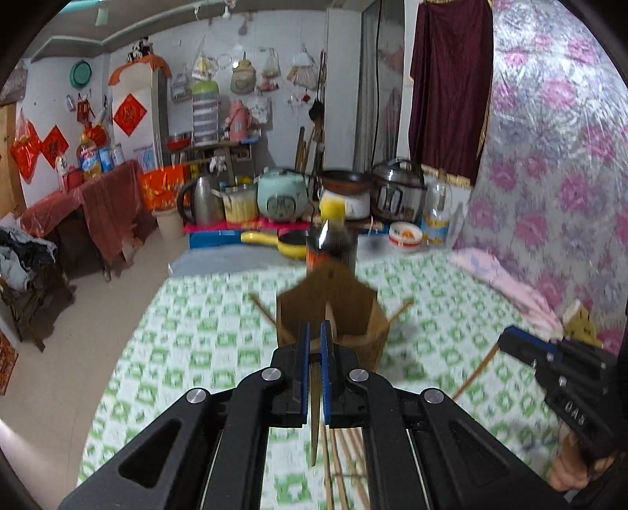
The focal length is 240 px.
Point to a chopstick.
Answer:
(478, 370)

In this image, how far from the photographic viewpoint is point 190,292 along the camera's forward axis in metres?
0.57

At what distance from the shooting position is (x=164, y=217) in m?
1.67

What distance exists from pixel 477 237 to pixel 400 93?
6.580ft

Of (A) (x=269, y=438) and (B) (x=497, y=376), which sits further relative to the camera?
(B) (x=497, y=376)

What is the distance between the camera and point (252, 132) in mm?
1911

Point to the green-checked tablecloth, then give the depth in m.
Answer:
[204, 345], 0.413 m

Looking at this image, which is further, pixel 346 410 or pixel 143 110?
pixel 143 110

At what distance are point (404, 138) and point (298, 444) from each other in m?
1.42

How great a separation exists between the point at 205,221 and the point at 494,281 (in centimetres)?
112.2

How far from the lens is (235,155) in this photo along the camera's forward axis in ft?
6.27

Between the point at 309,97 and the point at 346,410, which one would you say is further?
the point at 309,97

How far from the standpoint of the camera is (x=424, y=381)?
35.2 cm

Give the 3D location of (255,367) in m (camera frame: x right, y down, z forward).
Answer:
(-0.103, 0.172, 0.380)

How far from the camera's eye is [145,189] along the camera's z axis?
1.56 metres

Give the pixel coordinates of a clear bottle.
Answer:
(436, 212)

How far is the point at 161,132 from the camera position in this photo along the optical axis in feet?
5.66

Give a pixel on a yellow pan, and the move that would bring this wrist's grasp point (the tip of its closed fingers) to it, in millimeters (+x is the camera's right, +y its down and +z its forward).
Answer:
[283, 239], offset (-104, -123, 642)

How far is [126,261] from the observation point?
5.035ft

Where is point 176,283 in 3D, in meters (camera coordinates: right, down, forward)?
(-0.398, 0.047, 0.608)

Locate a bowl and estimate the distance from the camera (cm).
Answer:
[406,235], 80.8 cm

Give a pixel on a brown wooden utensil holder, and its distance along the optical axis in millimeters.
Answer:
(334,310), 341 millimeters

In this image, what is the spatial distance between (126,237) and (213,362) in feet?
5.82
